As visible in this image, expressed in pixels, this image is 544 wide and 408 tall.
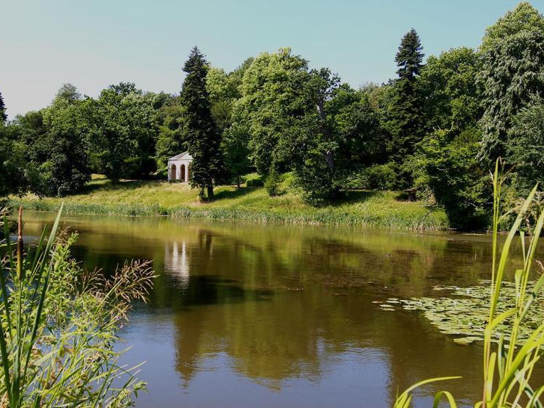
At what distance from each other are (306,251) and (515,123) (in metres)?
17.6

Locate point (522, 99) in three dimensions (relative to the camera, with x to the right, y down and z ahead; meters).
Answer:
(15.16, -6.35, 30.81)

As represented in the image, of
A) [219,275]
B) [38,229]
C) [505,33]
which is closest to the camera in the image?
[219,275]

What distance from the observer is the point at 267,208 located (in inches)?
1611

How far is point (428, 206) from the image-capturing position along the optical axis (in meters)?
35.0

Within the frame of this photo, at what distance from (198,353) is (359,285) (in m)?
6.51

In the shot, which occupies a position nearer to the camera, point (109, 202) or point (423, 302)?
point (423, 302)

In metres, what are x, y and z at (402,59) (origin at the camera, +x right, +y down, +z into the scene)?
(10.28, -11.36, 40.09)

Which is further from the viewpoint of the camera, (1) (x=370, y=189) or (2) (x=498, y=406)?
(1) (x=370, y=189)

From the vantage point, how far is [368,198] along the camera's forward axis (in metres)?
39.3

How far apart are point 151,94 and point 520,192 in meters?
50.3

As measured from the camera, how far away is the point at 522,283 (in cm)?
164

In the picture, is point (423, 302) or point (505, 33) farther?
point (505, 33)

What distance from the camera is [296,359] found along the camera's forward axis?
743cm

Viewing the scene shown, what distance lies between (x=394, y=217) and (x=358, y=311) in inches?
950

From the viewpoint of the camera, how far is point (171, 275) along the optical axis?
1374 cm

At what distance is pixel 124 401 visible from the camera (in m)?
5.42

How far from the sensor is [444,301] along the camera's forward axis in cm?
1128

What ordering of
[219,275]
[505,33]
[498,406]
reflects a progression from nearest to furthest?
[498,406] → [219,275] → [505,33]

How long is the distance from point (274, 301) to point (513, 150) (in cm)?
2240

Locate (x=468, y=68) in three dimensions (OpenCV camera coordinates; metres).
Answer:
(15.82, -10.92, 41.06)

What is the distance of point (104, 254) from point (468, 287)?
11044mm

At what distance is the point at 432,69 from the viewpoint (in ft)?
138
